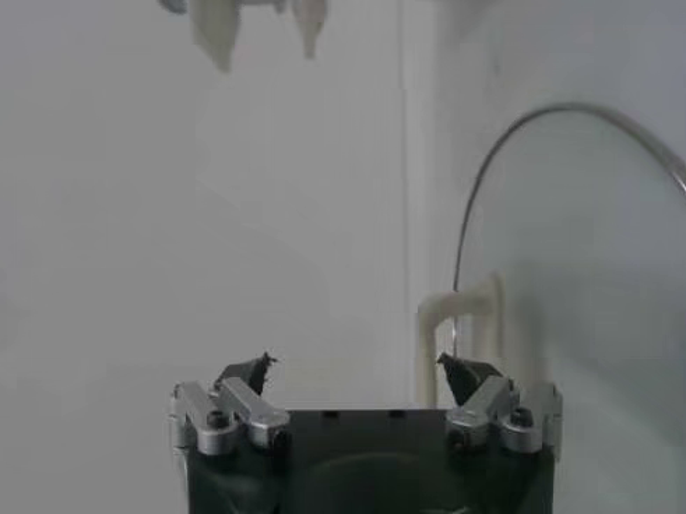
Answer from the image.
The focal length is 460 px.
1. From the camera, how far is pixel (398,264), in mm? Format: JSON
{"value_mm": 623}
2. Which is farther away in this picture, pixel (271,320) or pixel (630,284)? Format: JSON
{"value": "pixel (271,320)"}
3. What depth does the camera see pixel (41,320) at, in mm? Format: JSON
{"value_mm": 547}
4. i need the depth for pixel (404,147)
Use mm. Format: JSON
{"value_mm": 619}
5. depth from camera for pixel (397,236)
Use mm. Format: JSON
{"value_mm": 621}
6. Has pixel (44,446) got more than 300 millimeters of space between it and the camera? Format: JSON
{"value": true}
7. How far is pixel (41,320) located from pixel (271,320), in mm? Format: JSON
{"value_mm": 280}
